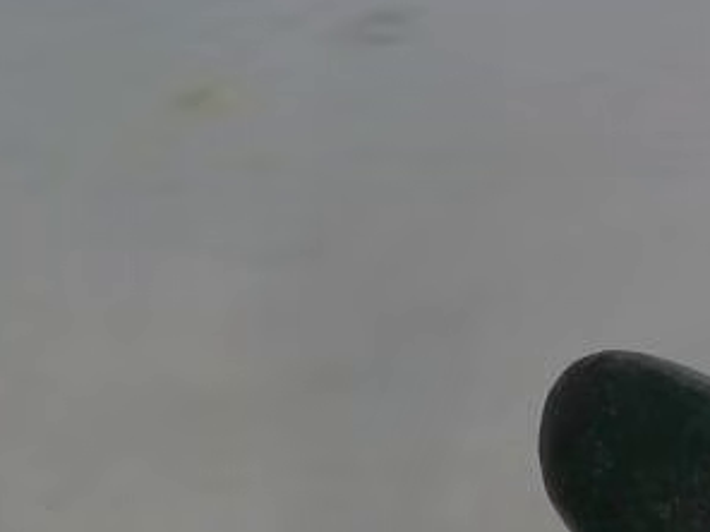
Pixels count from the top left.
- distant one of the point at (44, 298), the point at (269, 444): The point at (269, 444)
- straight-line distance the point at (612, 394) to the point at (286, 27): 30.1 cm
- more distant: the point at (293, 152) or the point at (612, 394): The point at (293, 152)
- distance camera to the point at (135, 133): 38.0 cm
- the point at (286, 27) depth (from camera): 37.6 cm
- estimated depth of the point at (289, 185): 42.3 cm
